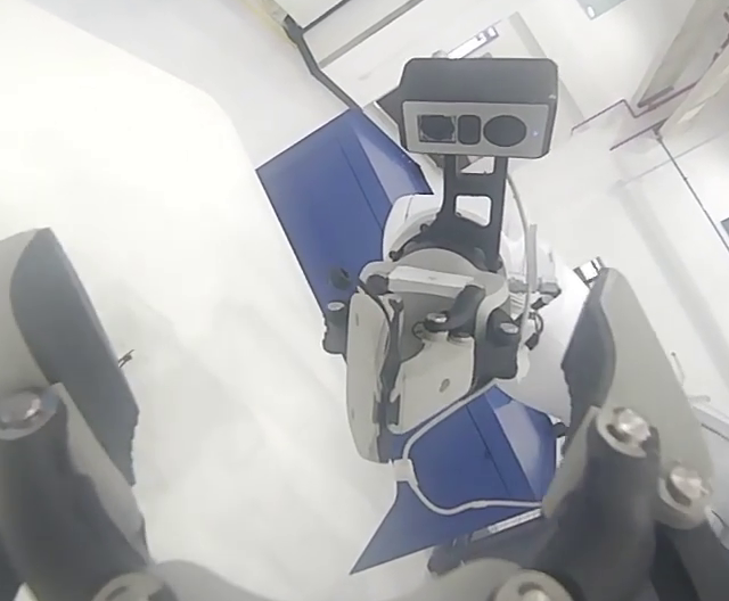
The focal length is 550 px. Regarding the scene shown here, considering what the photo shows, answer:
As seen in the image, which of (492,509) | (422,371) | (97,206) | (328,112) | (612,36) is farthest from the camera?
(612,36)

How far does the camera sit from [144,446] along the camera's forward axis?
36.9 centimetres

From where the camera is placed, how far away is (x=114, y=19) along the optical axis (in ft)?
6.68

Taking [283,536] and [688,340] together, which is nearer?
[283,536]

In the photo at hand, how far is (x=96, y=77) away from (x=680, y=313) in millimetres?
7867

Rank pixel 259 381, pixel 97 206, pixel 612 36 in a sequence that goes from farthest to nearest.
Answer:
pixel 612 36, pixel 259 381, pixel 97 206

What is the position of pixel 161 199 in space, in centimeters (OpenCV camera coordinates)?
(-20.1, -9.9, 52.4)

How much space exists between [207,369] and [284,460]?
115 mm

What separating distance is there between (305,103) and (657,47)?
5466mm

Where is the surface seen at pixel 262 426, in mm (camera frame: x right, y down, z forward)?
(-93, 115, 506)

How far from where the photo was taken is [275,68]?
12.279 ft

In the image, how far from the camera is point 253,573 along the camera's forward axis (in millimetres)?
409

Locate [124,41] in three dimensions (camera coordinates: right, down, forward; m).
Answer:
(-0.952, -1.025, 2.037)

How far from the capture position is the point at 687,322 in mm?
7043

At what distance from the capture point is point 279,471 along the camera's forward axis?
498 mm

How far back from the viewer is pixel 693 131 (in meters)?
7.08

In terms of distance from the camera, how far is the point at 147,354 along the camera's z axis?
0.41 meters

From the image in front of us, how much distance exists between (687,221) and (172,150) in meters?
7.94

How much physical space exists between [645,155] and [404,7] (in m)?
4.57

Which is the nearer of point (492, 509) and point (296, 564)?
point (296, 564)

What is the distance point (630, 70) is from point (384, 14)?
4.30 metres

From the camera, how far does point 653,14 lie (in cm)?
677.9

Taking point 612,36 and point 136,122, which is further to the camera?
point 612,36
